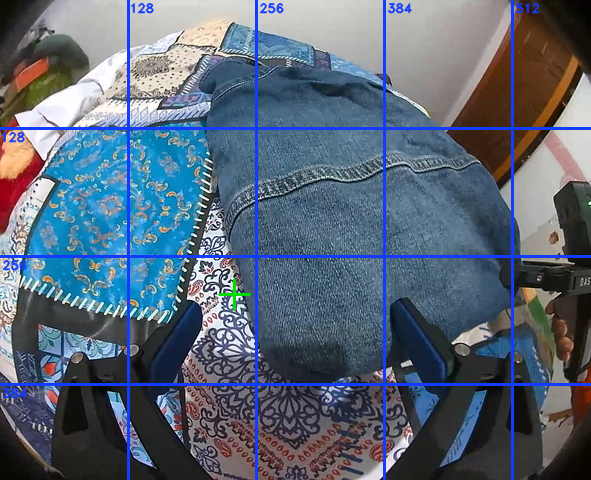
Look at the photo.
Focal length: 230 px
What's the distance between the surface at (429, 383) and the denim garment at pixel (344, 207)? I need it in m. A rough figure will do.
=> They're about 0.10 m apart.
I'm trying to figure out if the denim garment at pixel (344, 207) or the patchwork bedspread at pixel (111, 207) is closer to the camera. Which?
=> It looks like the denim garment is nearer.
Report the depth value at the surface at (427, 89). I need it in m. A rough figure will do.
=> I'd say 1.40 m.
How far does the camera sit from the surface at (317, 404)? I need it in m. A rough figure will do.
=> I'd say 0.12 m.
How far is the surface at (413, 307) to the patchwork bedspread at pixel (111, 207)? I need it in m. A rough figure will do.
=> Roughly 0.31 m.
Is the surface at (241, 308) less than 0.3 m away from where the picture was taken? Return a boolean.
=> true
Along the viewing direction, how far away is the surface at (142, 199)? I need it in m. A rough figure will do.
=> I'd estimate 0.23 m.
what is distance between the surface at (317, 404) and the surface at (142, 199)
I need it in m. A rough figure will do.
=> roughly 0.28 m
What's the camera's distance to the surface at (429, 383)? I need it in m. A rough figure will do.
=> Somewhere near 0.06 m.
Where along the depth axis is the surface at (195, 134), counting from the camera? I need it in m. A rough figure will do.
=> I'd estimate 0.26 m.
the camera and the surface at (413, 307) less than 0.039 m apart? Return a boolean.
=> false
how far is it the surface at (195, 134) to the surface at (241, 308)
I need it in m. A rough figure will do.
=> That's roughly 0.23 m.
